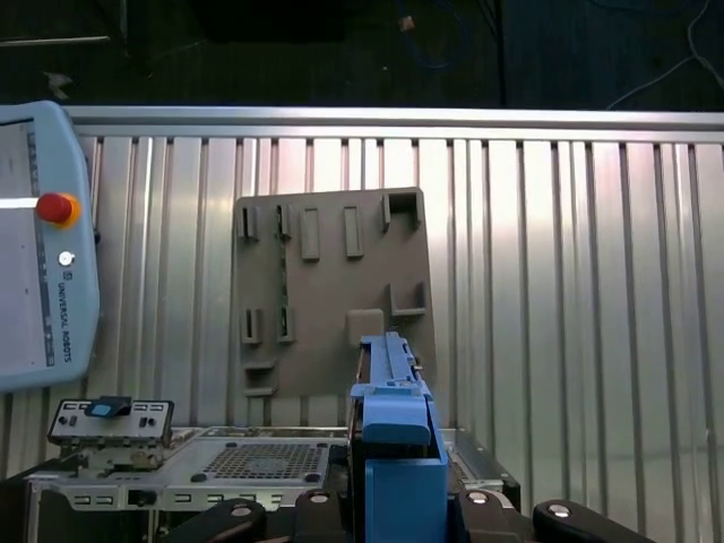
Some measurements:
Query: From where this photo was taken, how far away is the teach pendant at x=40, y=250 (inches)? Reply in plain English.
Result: 18 inches, roughly.
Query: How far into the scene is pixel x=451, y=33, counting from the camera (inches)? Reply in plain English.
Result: I'd estimate 56 inches.
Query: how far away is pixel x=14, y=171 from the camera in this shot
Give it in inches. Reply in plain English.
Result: Close to 18 inches.
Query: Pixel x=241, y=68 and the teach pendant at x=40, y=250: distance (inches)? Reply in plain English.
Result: Looks like 44 inches.
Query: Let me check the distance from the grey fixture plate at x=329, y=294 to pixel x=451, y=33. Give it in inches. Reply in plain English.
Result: 50 inches
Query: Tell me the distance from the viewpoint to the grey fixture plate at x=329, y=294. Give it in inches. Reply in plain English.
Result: Estimated at 19 inches.
